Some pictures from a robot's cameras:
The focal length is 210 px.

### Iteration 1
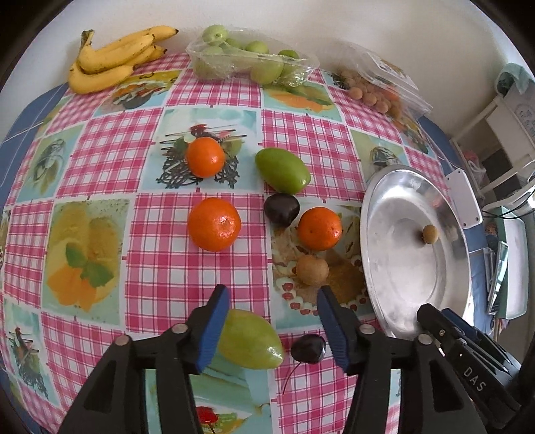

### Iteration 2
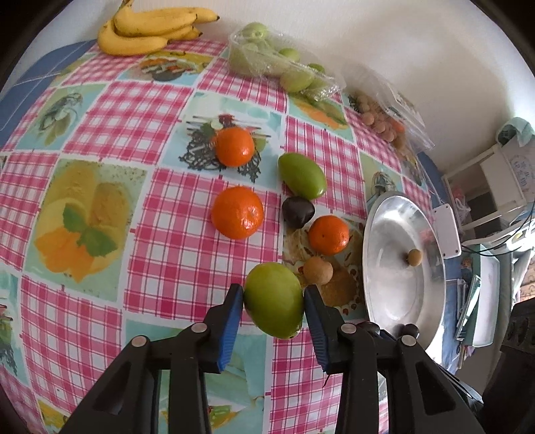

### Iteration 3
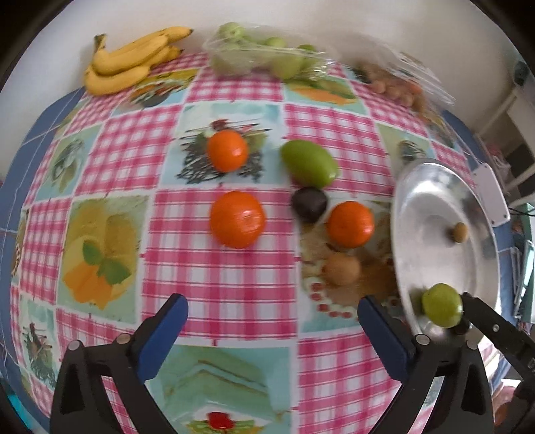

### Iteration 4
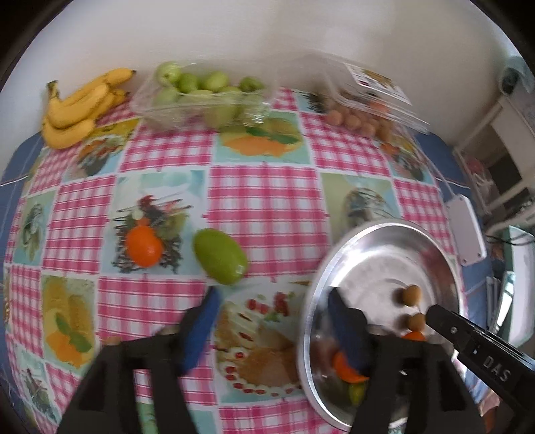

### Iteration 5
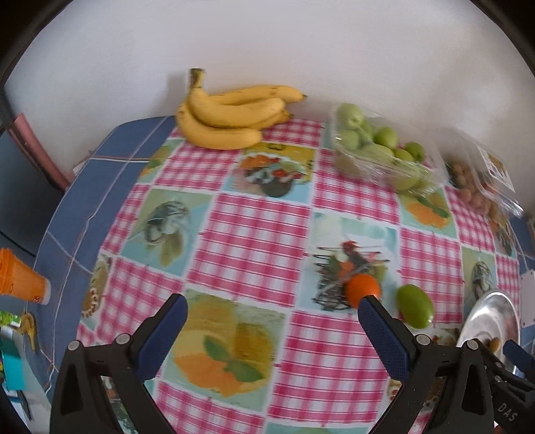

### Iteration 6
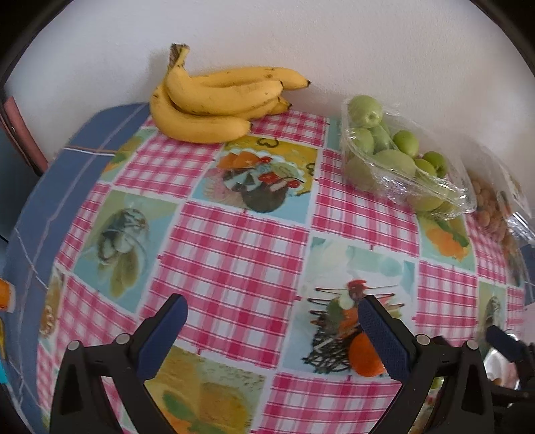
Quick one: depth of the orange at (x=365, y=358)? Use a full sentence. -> The orange at (x=365, y=358) appears at a camera distance of 4.5 inches.
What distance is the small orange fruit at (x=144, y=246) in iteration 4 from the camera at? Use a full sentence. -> The z-distance from the camera to the small orange fruit at (x=144, y=246) in iteration 4 is 5.9 inches.
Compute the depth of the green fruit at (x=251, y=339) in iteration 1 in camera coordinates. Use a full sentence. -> From the lens, the green fruit at (x=251, y=339) in iteration 1 is about 4.8 inches away.
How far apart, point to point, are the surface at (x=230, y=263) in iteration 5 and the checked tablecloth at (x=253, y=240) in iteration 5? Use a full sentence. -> The distance from the surface at (x=230, y=263) in iteration 5 to the checked tablecloth at (x=253, y=240) in iteration 5 is 1.5 inches.
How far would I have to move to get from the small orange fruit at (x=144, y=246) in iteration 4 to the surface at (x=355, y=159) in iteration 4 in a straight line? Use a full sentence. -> The real-world distance between the small orange fruit at (x=144, y=246) in iteration 4 and the surface at (x=355, y=159) in iteration 4 is approximately 10.7 inches.
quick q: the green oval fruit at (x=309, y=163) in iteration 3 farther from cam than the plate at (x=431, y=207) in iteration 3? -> no
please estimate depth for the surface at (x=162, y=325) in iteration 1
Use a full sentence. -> The depth of the surface at (x=162, y=325) in iteration 1 is 5.4 inches.
